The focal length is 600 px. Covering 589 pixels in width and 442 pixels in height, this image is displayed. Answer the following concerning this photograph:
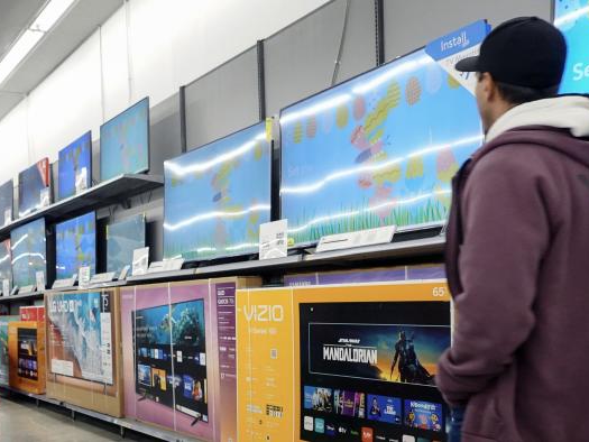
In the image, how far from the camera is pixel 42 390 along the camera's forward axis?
235 inches

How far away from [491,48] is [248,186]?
243 centimetres

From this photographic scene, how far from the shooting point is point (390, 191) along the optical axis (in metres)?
2.53

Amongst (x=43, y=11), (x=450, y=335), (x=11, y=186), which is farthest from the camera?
(x=11, y=186)

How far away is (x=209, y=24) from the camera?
447 centimetres

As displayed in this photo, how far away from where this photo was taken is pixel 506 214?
0.98 meters

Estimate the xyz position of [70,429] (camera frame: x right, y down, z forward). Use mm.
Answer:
(-1843, 1714, 5033)

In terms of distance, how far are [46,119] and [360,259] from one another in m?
6.50

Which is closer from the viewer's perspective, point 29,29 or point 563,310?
point 563,310

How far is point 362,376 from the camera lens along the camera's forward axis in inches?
82.6

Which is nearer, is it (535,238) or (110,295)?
(535,238)

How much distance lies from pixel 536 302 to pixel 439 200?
133 centimetres

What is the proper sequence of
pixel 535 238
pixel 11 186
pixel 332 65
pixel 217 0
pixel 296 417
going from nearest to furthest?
pixel 535 238, pixel 296 417, pixel 332 65, pixel 217 0, pixel 11 186

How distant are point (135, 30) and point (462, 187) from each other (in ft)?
16.7

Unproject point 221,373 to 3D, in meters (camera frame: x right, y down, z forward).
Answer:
(-0.38, 0.80, 3.17)

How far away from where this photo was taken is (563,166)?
1.02 meters

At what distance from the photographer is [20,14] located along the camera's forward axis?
19.8 ft

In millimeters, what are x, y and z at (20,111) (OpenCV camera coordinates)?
(-4021, -1612, 9046)

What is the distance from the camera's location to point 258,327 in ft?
8.36

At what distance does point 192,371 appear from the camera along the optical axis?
3.44m

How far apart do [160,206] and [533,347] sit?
4.23 m

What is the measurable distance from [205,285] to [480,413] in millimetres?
2457
